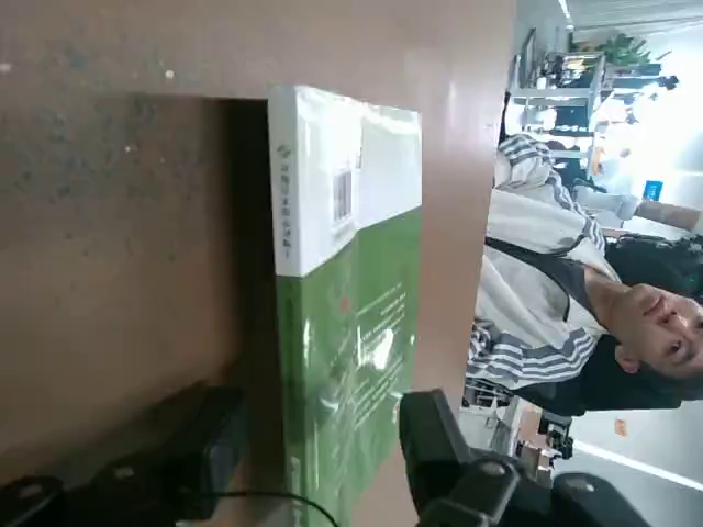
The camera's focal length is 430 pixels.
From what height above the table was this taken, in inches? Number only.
4.7
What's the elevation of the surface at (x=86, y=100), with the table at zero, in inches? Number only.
0.0
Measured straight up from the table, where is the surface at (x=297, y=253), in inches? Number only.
1.4
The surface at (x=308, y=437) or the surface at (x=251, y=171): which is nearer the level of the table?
surface at (x=251, y=171)
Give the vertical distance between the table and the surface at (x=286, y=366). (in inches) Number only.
1.2
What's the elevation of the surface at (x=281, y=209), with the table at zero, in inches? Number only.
1.2
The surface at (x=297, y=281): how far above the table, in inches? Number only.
1.4
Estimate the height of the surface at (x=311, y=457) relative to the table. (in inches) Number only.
1.5
